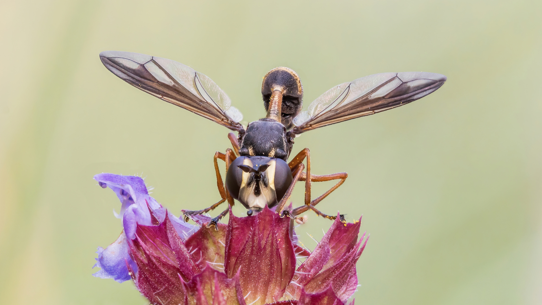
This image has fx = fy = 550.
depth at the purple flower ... 1.1 inches.
